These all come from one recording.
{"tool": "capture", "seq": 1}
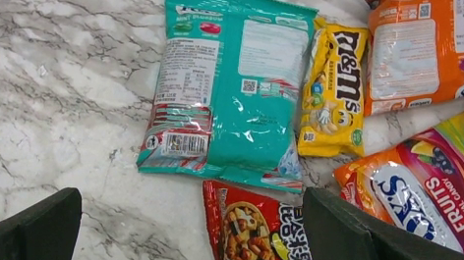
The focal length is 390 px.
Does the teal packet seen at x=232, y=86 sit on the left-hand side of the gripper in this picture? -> No.
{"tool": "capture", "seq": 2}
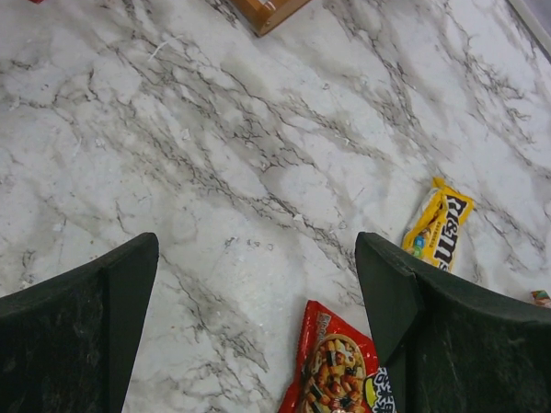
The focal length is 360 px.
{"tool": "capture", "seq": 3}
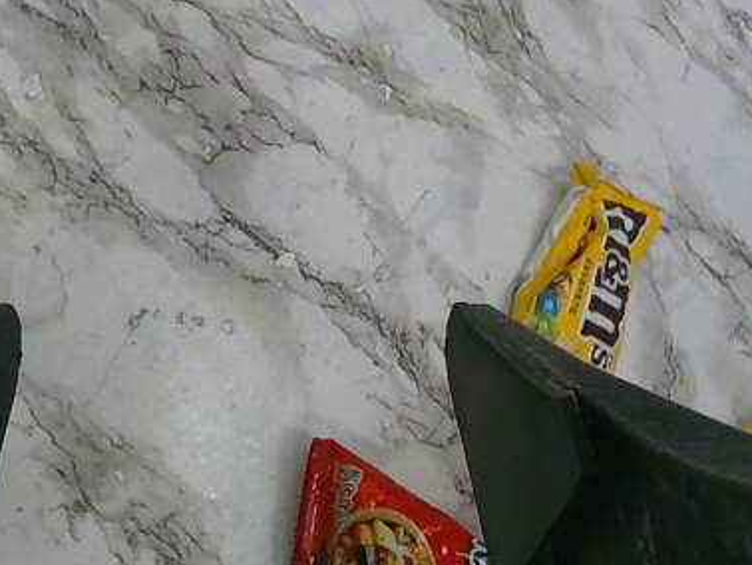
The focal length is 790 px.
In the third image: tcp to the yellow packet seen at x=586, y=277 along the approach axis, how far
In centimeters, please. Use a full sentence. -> In the gripper's forward direction, the gap from the tips to the yellow packet seen at x=586, y=277 measures 11 cm.
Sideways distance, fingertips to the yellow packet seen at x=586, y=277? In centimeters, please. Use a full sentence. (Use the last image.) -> Measured left/right from the fingertips, the yellow packet seen at x=586, y=277 sits 15 cm right.
